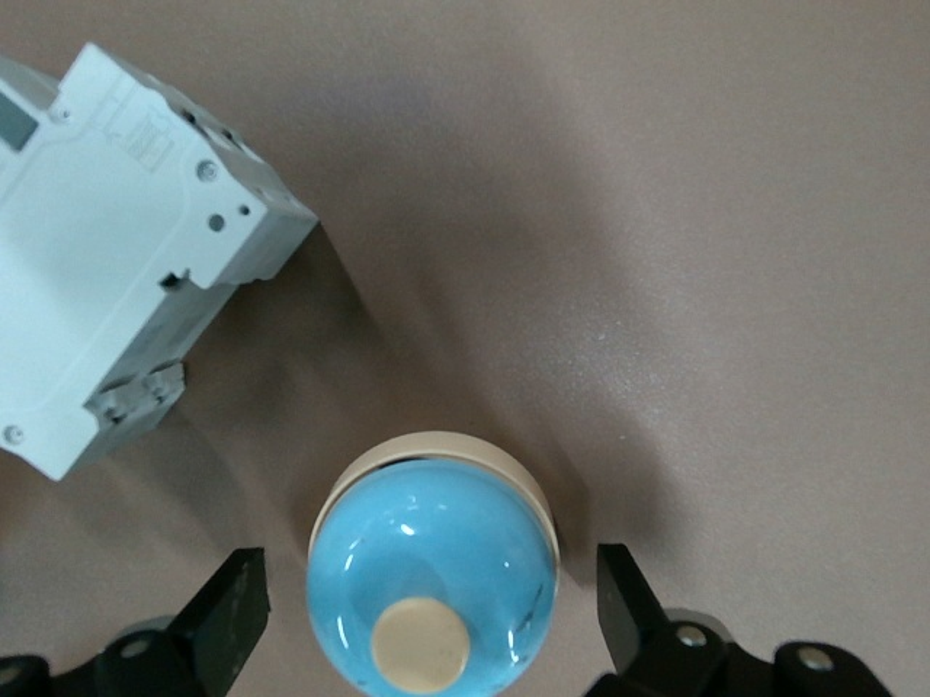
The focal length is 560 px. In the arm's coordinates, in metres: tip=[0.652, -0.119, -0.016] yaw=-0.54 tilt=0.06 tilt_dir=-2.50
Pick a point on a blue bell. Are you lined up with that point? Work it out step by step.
Blue bell: at (433, 568)
Going straight down, the gripper lands at: (431, 555)
Error right in the picture ~ 0.004 m
Error up in the picture ~ 0.023 m, after correcting for the viewing angle (in raw pixels, the point is below the landing spot)
Picture right, in the arm's axes = (cos(yaw), sin(yaw)) = (cos(-0.54), sin(-0.54)) = (0.858, -0.514)
Picture up, in the arm's axes = (-sin(yaw), cos(yaw)) = (0.514, 0.858)
Move = error right * picture right + error up * picture up = 0.004 * (0.858, -0.514) + 0.023 * (0.514, 0.858) = (0.015, 0.018) m
Target = tip + move = (0.652, -0.119) + (0.015, 0.018) = (0.667, -0.101) m
Length of the move = sqrt(0.015**2 + 0.018**2) = 0.023 m
Lined up (within 0.02 m)? 0.023 >= 0.02, so no
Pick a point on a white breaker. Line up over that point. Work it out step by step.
White breaker: at (124, 262)
Going straight down, the gripper lands at: (431, 555)
Error right in the picture ~ -0.054 m
Error up in the picture ~ 0.086 m
Picture right, in the arm's axes = (cos(yaw), sin(yaw)) = (cos(-0.54), sin(-0.54)) = (0.858, -0.514)
Picture up, in the arm's axes = (-sin(yaw), cos(yaw)) = (0.514, 0.858)
Move = error right * picture right + error up * picture up = -0.054 * (0.858, -0.514) + 0.086 * (0.514, 0.858) = (-0.002, 0.102) m
Target = tip + move = (0.652, -0.119) + (-0.002, 0.102) = (0.650, -0.017) m
Length of the move = sqrt((-0.002)**2 + 0.102**2) = 0.102 m
Lined up already (within 0.02 m)? 0.102 >= 0.02, so no
